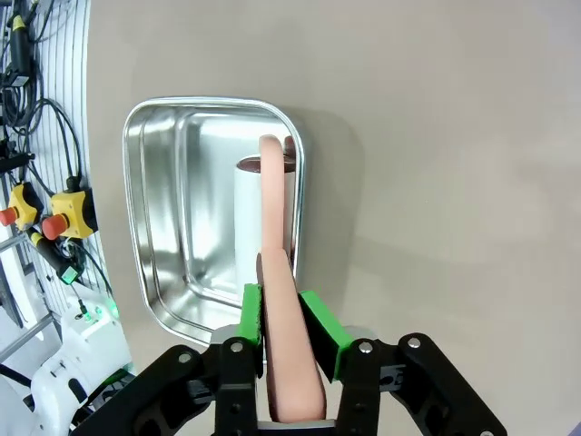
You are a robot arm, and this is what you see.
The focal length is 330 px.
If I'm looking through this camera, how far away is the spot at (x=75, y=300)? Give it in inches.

25.2 inches.

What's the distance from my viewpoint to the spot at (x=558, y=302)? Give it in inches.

7.7 inches.

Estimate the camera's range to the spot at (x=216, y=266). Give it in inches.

11.2 inches.

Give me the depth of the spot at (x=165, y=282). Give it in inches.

10.4 inches.

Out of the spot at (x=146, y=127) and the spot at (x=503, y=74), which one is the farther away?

The spot at (x=146, y=127).

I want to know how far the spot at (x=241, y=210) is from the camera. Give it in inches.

7.6 inches.

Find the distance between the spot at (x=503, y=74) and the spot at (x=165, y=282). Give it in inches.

11.7 inches.

